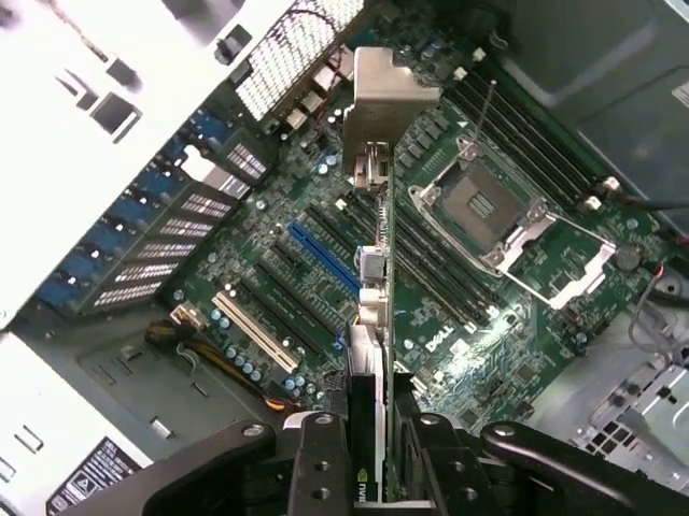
Operator: how much farther is the spot at 172,338 compared to the spot at 79,255
In centimetres, please.
Robot: 6.1
Operator: how much farther is the spot at 58,71 compared to the spot at 202,177
In centimetres, please.
Robot: 10.4
Operator: Distance of the spot at 300,211 from the lens? In centimetres, please.
Robot: 34.5
Operator: What's the depth of the spot at 608,103 in this frame? In centimetres, please.
Robot: 28.5
